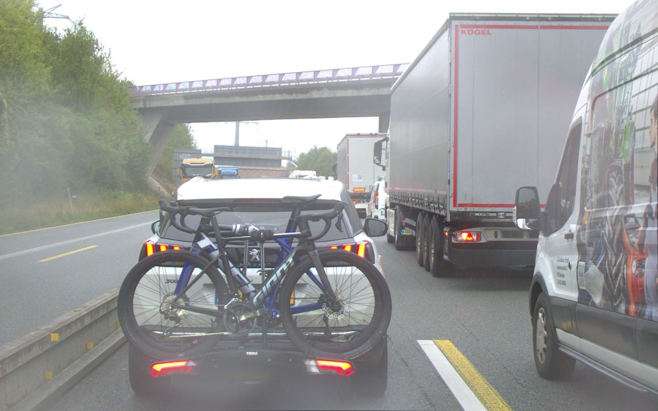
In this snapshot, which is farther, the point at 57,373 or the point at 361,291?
the point at 57,373

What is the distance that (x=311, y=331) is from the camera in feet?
24.2

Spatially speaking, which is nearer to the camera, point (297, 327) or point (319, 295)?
point (297, 327)

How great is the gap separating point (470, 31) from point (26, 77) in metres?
40.2

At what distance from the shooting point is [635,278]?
6.82m

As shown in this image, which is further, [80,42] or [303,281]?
[80,42]

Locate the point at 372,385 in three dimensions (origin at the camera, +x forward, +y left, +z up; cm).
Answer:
(695, -27, -108)

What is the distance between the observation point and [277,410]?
22.5 ft

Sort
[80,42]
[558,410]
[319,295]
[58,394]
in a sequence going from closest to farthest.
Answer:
[58,394] < [319,295] < [558,410] < [80,42]

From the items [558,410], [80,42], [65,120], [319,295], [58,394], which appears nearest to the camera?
[58,394]

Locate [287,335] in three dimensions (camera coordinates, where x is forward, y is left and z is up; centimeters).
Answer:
(720, 24, -81)

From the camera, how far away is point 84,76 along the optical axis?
71.4 meters

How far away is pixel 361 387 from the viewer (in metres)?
6.93

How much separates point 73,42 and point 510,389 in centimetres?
6635

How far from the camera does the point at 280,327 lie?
7.05 meters

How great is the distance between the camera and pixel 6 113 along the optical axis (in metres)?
44.6

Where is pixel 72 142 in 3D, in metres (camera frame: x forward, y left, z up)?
(56.78, 12.28, 2.84)

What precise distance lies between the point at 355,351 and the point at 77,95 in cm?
6620

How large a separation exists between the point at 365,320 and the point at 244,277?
2.61 ft

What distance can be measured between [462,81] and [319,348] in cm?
996

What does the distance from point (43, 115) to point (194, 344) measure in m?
53.6

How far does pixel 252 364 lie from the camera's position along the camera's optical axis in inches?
273

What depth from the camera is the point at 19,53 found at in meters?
56.5
